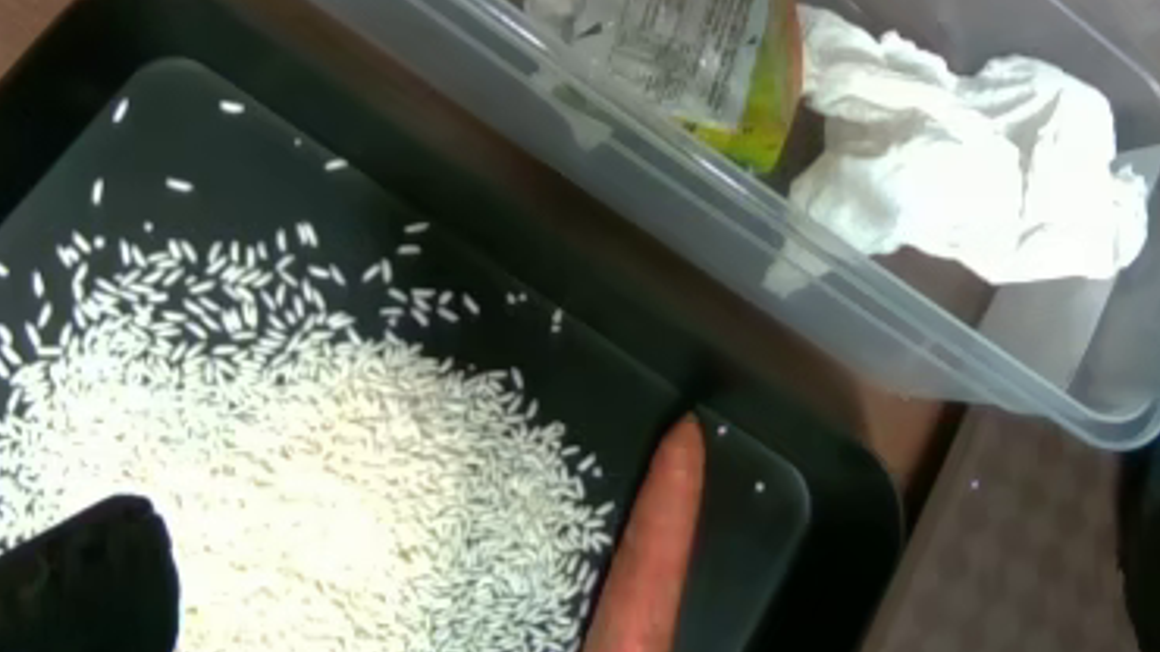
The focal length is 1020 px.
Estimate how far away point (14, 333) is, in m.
0.267
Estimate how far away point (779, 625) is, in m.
0.313
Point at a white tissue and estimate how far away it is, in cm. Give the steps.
Pixel: (960, 170)
Edge pixels: (825, 127), (1145, 202)
Size in pixels = √((1145 - 825)² + (202 - 127)²) = 329 px
Physical size ≈ 9.8 cm
Distance from the camera = focal length · physical size / size in pixels = 1020 · 9.8 / 329 = 30.4 cm
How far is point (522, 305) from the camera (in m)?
0.311
